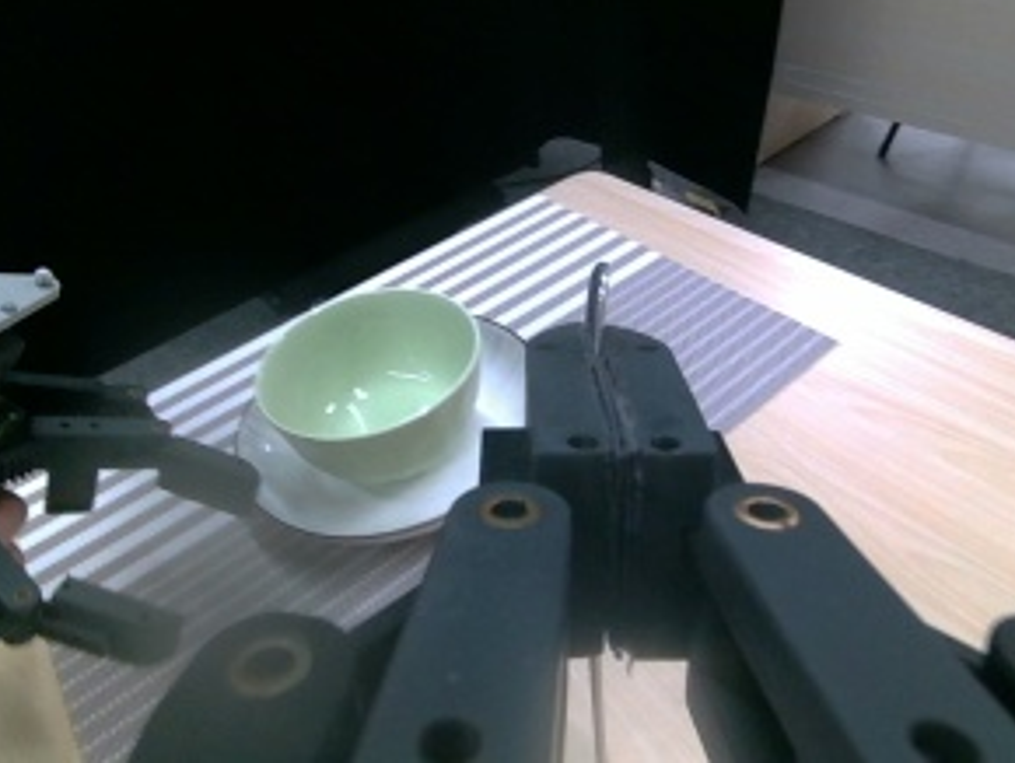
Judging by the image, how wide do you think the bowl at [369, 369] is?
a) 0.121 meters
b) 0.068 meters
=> a) 0.121 meters
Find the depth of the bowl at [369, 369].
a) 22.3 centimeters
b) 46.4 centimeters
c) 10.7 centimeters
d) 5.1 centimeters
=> b) 46.4 centimeters
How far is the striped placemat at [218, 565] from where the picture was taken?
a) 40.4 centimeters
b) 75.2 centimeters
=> a) 40.4 centimeters
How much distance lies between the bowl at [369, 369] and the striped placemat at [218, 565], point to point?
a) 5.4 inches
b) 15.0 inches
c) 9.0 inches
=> a) 5.4 inches
